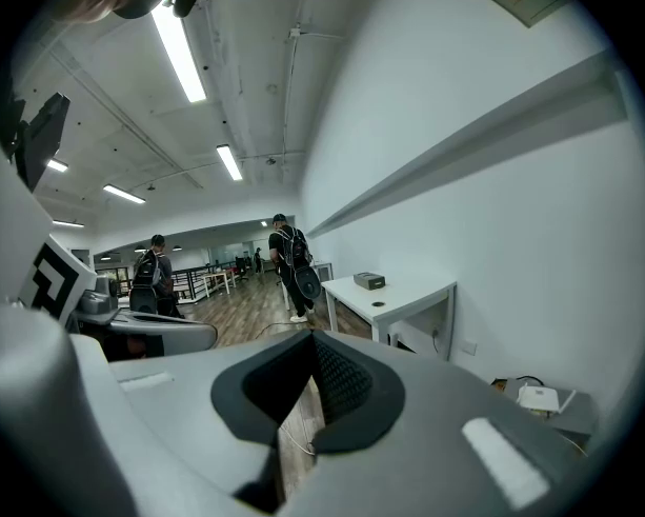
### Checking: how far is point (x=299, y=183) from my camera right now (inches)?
165.2 in.

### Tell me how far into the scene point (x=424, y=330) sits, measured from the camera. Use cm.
107.5 cm.

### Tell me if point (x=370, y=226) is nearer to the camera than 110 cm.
No.

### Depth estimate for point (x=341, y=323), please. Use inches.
87.2 in.

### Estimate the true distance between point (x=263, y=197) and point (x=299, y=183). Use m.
1.198 m.

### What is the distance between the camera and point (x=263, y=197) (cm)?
444.7 cm.

